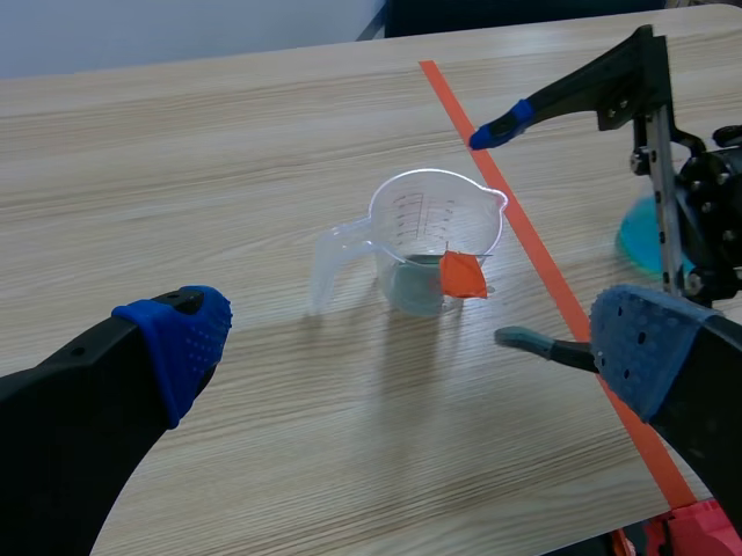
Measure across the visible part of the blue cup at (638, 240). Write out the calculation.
Actual size ≈ 5.9 cm
Edges: (636, 204), (641, 268)
Size in pixels = √((641 - 636)² + (268 - 204)²) = 64 px
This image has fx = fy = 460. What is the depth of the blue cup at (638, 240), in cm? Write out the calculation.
Distance from the camera = focal length × actual size / size in pixels = 460 × 5.9 / 64 = 42.4 cm
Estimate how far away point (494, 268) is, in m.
0.405
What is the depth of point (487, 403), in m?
0.338
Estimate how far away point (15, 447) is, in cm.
6.1
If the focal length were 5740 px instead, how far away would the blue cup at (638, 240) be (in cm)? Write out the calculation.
Distance from the camera = focal length × actual size / size in pixels = 5740 × 5.9 / 64 = 529.2 cm
